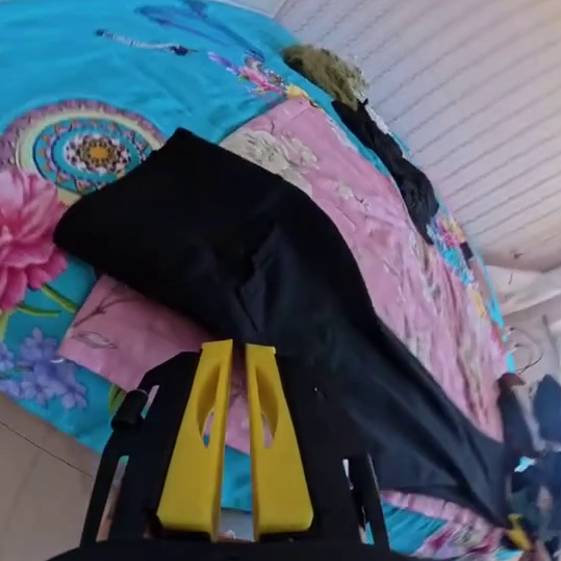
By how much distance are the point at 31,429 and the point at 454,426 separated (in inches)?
36.29

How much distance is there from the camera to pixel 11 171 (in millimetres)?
185

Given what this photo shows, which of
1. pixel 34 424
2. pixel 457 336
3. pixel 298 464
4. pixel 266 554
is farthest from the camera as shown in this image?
pixel 457 336

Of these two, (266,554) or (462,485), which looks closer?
(266,554)

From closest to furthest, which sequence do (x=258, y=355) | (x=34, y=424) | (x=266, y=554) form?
1. (x=266, y=554)
2. (x=258, y=355)
3. (x=34, y=424)

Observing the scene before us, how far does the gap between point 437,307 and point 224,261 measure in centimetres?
69.5

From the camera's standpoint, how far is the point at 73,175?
0.737 feet

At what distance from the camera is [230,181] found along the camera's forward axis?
0.910 ft

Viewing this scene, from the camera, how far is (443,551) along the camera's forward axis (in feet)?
1.444

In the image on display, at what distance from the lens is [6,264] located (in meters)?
0.166

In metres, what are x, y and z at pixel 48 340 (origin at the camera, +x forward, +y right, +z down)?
(0.177, -0.178, 0.039)

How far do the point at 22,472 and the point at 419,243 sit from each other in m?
1.234

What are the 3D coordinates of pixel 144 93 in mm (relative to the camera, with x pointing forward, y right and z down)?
(355, -181, -279)

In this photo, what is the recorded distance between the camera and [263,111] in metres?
0.564

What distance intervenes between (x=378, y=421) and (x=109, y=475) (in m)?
0.341

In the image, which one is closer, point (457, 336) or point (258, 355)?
point (258, 355)

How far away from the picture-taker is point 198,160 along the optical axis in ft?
0.896

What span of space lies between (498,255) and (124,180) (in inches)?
108.91

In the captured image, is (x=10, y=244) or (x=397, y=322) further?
(x=397, y=322)

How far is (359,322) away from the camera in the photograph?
34.5cm

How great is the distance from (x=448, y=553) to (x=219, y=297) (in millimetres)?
839

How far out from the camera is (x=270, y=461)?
6.6cm

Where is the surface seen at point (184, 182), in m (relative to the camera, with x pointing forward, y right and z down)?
(0.257, -0.084, -0.092)
